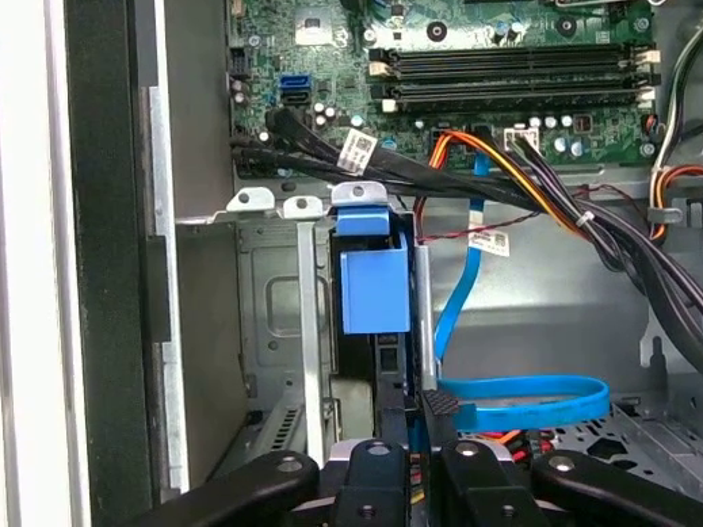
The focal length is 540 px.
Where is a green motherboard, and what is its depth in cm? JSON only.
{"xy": [450, 33], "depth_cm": 31.2}
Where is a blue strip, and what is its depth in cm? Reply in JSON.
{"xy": [588, 394], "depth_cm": 18.6}
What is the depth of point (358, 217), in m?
0.167
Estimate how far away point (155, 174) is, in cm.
16.1
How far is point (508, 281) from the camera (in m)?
0.331
